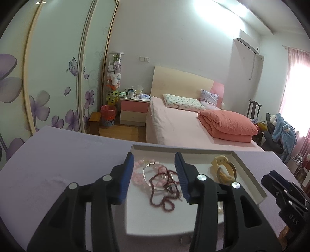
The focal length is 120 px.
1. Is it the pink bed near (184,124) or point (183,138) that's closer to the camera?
point (183,138)
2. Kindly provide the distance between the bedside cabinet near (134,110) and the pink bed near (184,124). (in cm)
89
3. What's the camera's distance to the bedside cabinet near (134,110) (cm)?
186
